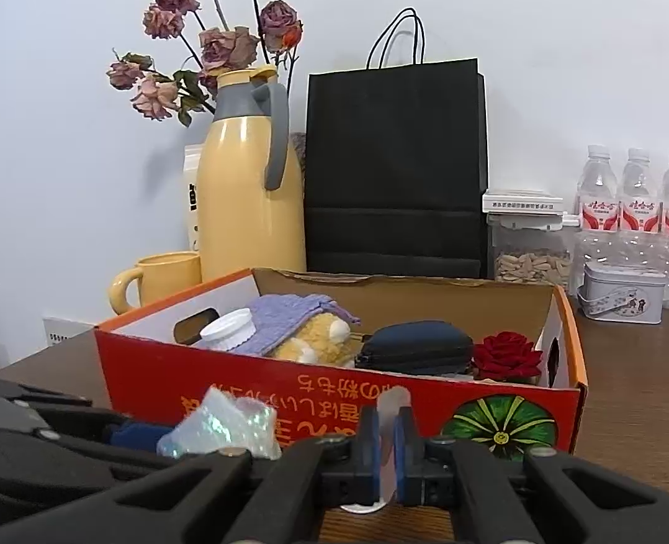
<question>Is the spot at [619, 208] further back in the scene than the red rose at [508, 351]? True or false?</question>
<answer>True.</answer>
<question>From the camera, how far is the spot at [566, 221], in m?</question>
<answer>0.489</answer>
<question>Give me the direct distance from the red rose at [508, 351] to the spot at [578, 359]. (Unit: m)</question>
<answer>0.122</answer>
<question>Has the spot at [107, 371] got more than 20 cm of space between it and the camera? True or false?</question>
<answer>True.</answer>
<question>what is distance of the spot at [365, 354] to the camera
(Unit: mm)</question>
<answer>271</answer>
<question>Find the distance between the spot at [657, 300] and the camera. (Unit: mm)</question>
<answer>466</answer>
